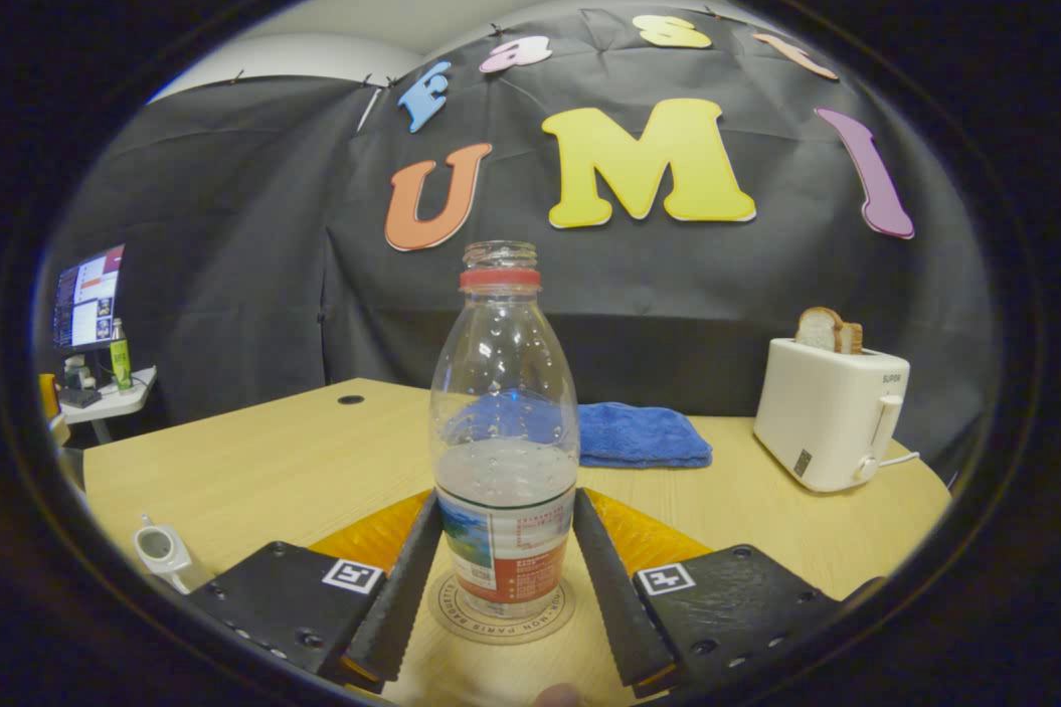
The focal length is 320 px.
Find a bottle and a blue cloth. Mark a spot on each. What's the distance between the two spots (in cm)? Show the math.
Bottle: at (505, 408), depth ≈ 10.2 cm
Blue cloth: at (630, 436), depth ≈ 37.3 cm
Offset across the image ≈ 17.9 cm
Depth offset = 37.3 - 10.2 = 27.1 cm
Straight-line distance = √(offset across the image² + depth offset²) = √(17.9² + 27.1²) = 32.5 cm
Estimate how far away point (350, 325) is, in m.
0.822
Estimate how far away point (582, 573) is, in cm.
17.2
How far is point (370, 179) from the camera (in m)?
0.771
